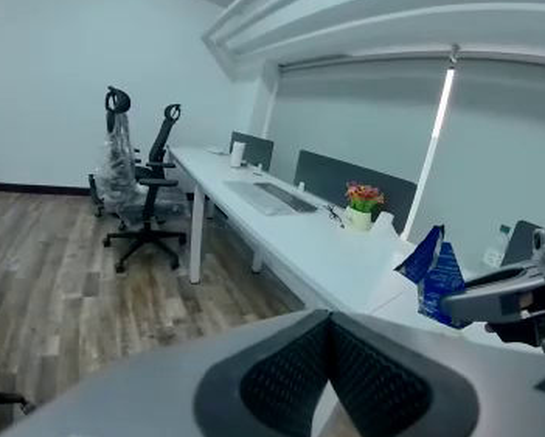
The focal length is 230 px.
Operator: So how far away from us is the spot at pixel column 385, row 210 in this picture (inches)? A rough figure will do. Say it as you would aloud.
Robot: Thirty-seven inches.
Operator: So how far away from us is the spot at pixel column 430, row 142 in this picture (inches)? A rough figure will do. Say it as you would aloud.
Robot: Forty inches.
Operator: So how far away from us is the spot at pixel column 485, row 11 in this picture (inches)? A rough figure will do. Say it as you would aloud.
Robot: Twenty-one inches.
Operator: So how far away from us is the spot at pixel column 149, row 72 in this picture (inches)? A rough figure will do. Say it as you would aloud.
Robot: Eighty-nine inches.
